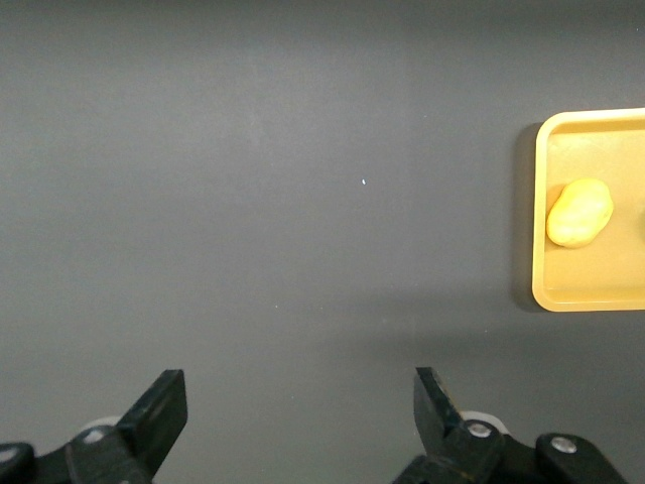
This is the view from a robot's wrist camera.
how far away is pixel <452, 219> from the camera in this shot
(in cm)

The camera is 54.7 cm from pixel <452, 219>.

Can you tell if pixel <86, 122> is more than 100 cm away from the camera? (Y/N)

N

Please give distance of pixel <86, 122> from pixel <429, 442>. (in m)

Just about 0.621 m.

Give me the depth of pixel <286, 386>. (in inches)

I'd say 23.4 in.

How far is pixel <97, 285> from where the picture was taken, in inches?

Estimated at 23.1 in.

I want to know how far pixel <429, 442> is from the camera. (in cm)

Around 12.7 cm.

